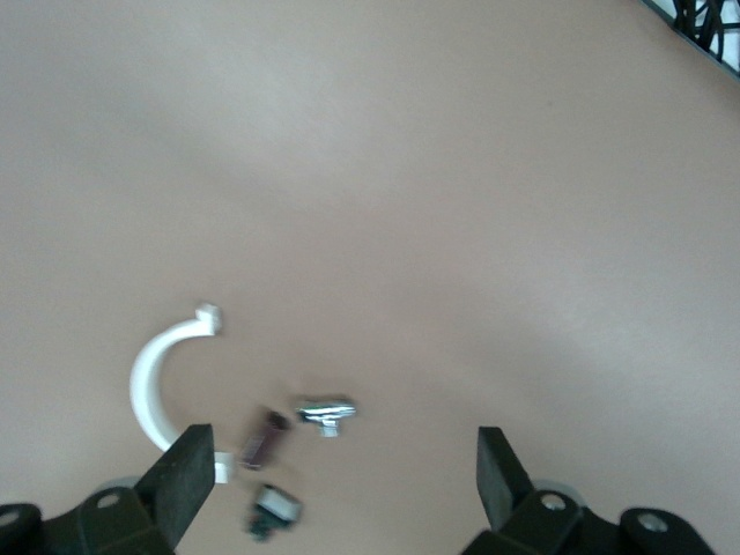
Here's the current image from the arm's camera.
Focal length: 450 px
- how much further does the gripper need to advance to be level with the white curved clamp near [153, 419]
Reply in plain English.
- Measured along the approach axis, the fingertips are short of the white curved clamp near [153, 419] by 12.8 in.
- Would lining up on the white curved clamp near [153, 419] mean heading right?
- nope
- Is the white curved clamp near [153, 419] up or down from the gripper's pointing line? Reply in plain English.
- For pointing at the white curved clamp near [153, 419], the required vertical shift in the gripper's frame is down.
